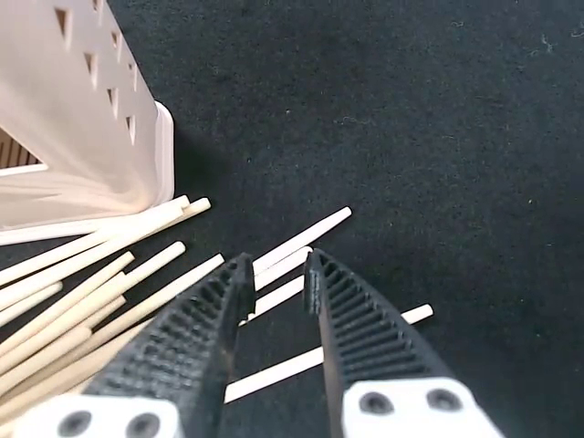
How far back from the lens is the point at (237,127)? Close to 211 mm.
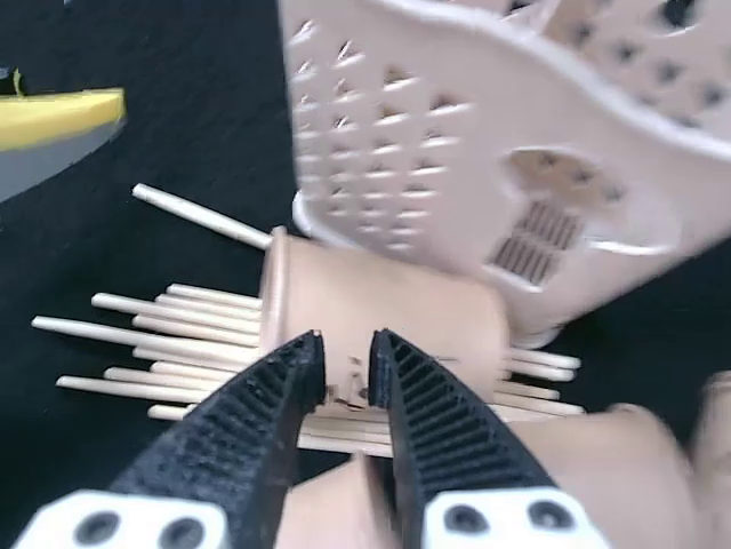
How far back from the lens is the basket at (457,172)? Close to 172 mm.
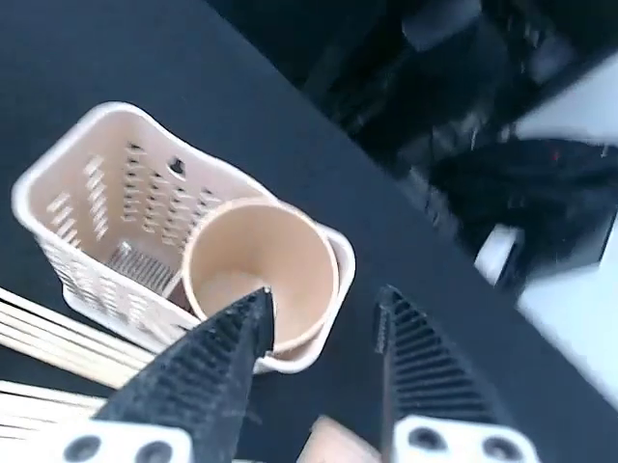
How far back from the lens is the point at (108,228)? Close to 320 mm.
